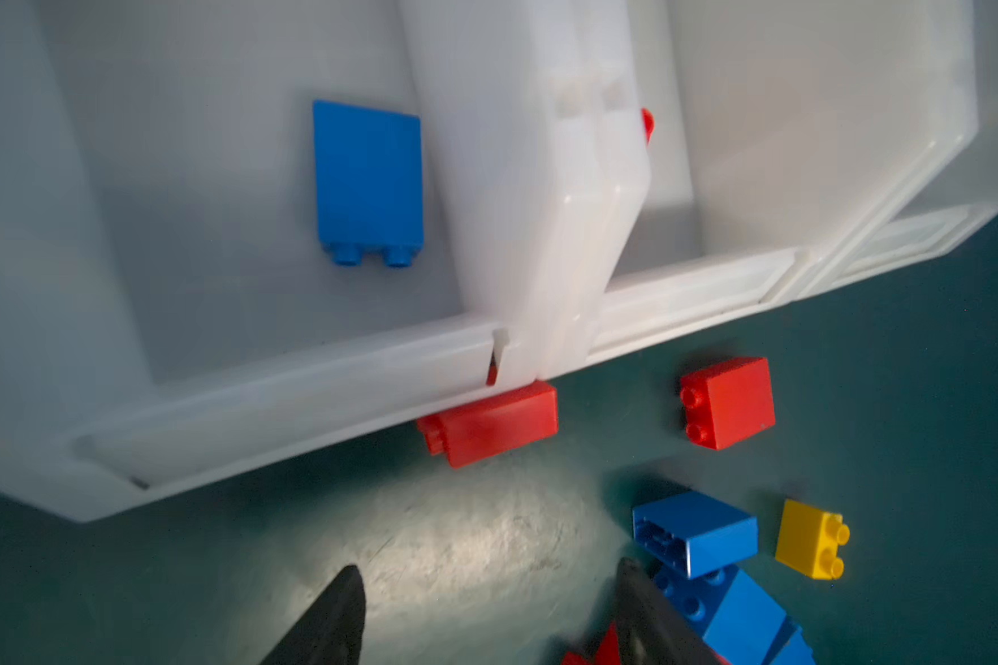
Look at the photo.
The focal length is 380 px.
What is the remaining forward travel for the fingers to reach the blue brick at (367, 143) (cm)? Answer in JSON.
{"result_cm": 6.9}
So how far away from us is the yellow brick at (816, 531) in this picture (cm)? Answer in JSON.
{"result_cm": 19.5}
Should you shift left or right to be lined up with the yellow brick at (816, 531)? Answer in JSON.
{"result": "right"}
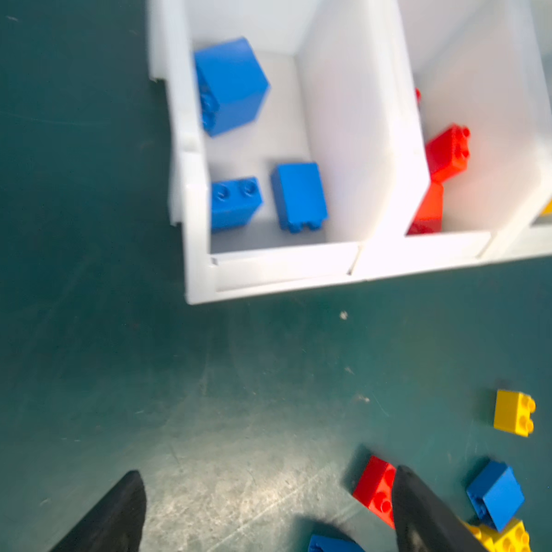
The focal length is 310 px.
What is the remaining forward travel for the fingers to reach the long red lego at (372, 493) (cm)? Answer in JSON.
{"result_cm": 7.0}
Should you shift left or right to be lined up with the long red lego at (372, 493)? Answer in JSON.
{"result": "right"}
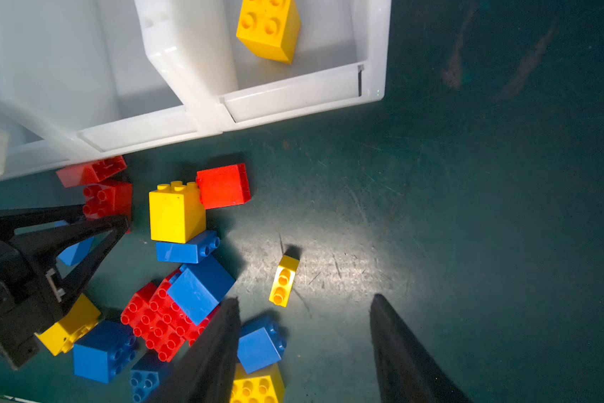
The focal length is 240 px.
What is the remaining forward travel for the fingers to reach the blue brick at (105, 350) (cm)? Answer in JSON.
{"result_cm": 7.2}
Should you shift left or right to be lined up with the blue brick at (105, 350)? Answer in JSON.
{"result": "left"}
